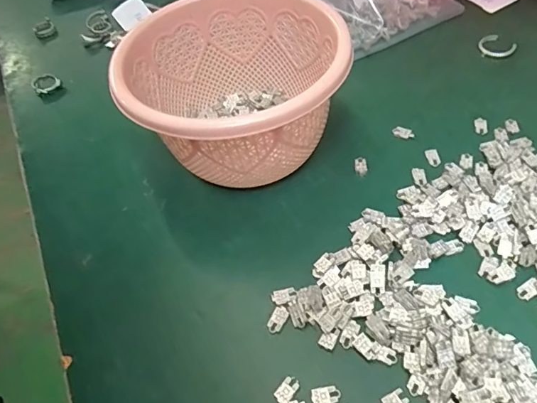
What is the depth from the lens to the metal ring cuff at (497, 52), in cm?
39.1
